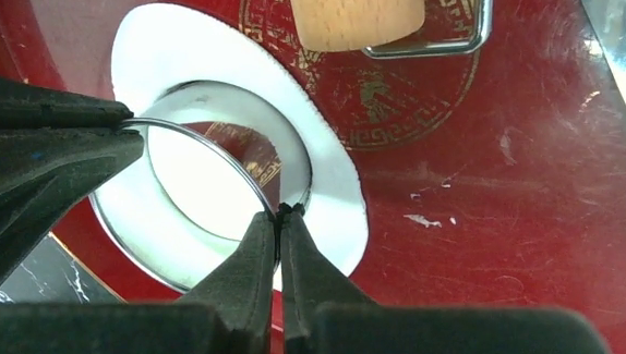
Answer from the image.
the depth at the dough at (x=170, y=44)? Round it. 15 centimetres
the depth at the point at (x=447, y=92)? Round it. 13 centimetres
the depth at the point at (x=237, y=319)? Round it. 7 centimetres
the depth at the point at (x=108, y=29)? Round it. 16 centimetres
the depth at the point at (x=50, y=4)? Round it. 16 centimetres
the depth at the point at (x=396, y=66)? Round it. 13 centimetres
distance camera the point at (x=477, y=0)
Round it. 12 centimetres
